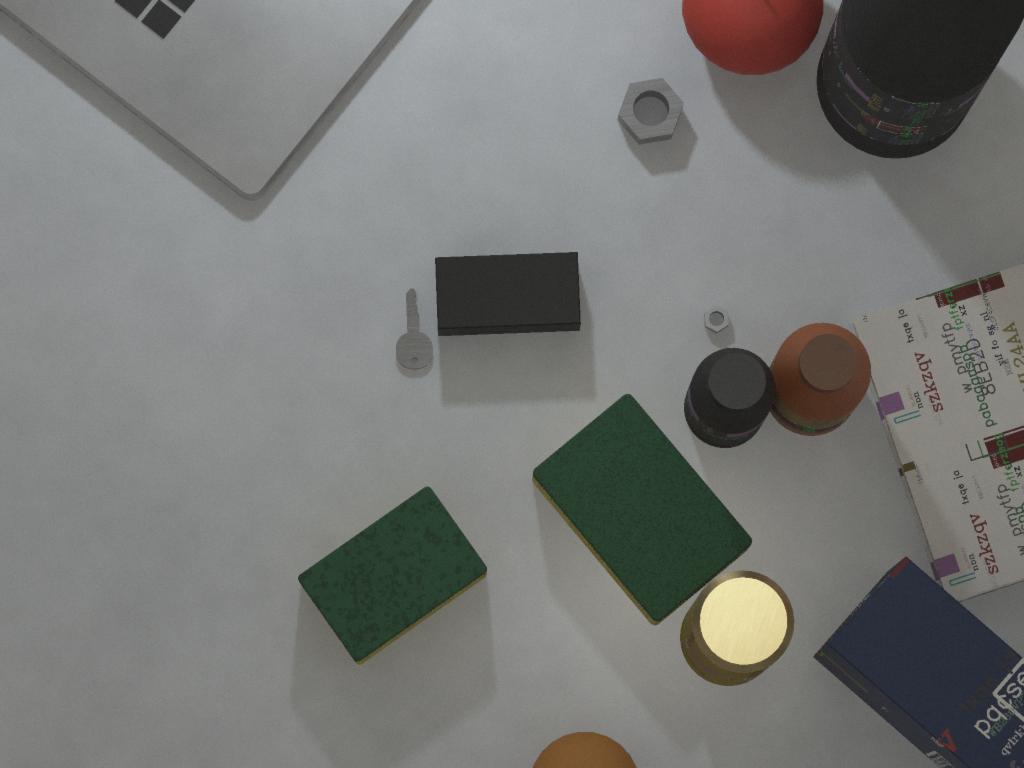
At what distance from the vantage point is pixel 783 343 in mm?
2090

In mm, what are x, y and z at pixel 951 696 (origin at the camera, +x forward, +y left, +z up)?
(2044, -230, -164)

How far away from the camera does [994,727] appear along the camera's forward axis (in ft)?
6.700

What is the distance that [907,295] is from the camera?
85.56 inches

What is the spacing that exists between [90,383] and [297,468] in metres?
0.124

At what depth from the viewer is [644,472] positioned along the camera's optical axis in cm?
212.3

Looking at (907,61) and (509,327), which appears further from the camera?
(509,327)

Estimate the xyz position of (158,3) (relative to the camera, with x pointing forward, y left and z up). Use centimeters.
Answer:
(217.9, 19.7, 21.2)

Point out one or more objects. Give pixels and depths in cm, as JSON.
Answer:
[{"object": "nut", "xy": [660, 93], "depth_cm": 217.1}]

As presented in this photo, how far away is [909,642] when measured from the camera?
2.048 metres

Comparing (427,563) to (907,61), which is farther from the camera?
(427,563)

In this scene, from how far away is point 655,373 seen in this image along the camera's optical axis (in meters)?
2.167

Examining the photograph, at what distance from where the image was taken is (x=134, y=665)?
7.033 feet

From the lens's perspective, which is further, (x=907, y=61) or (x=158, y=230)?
(x=158, y=230)

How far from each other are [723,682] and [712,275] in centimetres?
23.1

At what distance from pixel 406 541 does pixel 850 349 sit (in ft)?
0.869

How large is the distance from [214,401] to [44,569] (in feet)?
0.432

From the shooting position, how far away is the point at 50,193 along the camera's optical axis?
2.178m
